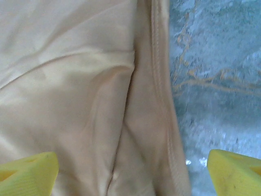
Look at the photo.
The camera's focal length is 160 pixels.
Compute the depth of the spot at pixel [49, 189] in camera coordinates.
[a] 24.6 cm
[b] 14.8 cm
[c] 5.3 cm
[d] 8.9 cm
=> [d]
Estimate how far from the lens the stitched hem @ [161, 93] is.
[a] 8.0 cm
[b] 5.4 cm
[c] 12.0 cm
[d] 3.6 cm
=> [c]
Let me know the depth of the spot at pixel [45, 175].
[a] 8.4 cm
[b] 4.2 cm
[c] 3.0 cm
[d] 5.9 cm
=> [a]
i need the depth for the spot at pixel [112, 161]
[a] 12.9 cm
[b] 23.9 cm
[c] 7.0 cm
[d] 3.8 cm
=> [a]
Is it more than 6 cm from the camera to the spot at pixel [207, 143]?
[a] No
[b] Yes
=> [b]
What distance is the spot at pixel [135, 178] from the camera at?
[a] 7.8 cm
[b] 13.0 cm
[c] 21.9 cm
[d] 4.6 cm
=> [b]
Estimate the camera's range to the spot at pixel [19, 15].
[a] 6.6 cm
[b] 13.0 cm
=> [b]
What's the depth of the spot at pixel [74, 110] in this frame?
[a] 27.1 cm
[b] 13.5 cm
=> [b]
